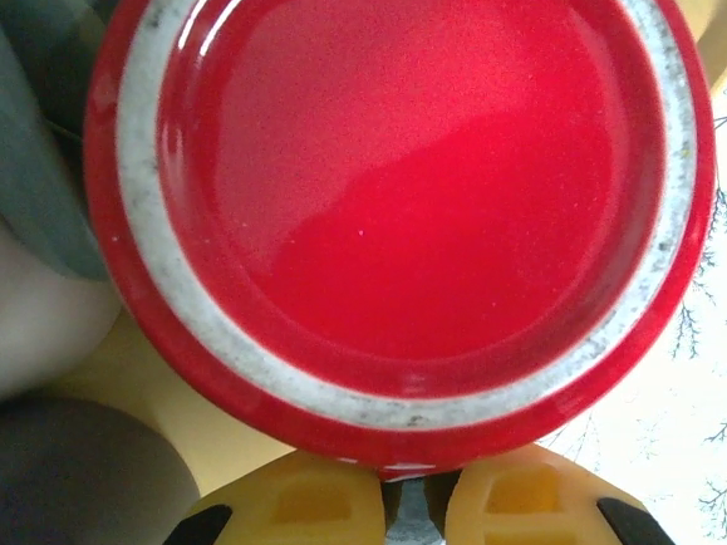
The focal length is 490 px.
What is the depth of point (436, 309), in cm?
6.1
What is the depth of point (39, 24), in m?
0.069
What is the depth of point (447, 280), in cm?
6.2
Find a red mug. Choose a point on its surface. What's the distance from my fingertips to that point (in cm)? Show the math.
Where the fingertips would meet: pixel (412, 447), depth ≈ 9.4 cm
Red mug: pixel (401, 199), depth ≈ 6.2 cm
Forward = object depth - fingertip depth = 6.2 - 9.4 = -3.2 cm
Right of the fingertips ≈ -0.2 cm
Down from the fingertips ≈ -4.3 cm
Total distance = √(forward² + right² + down²) = √((-3.2)² + (-0.2)² + (-4.3)²) = 5.4 cm
